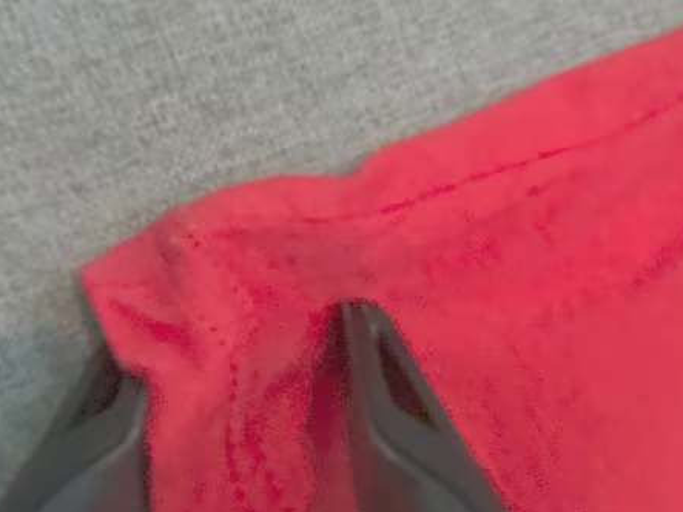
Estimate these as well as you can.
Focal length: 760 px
In this photo, of the surface at column 151, row 56 and the surface at column 569, row 164, the one closer to the camera is the surface at column 151, row 56.
In this photo, of the surface at column 10, row 387 and the surface at column 555, row 437, the one closer to the camera is the surface at column 10, row 387.
The depth at the surface at column 10, row 466 is 0.080m.
The range from the camera to the surface at column 258, row 310 is 0.094m.
